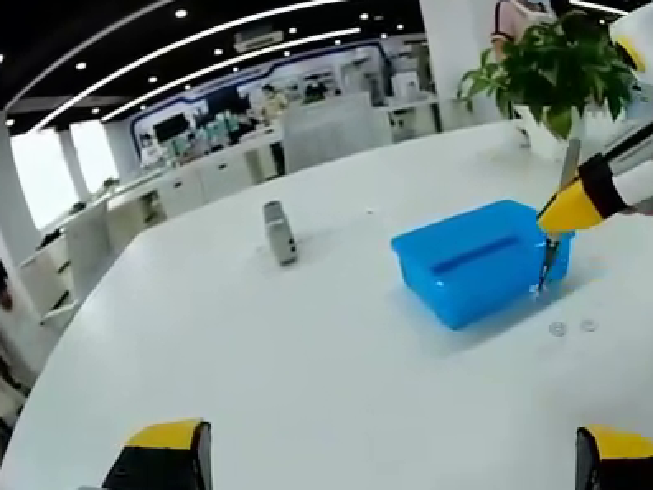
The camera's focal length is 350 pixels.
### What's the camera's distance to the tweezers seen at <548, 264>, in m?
0.22

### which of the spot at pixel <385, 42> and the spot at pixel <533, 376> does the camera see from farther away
spot at pixel <385, 42>

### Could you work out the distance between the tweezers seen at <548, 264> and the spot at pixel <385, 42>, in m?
5.51

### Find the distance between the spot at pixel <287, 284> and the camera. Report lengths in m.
0.47

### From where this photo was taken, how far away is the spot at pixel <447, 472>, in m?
0.18

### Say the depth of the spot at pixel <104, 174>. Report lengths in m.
4.96

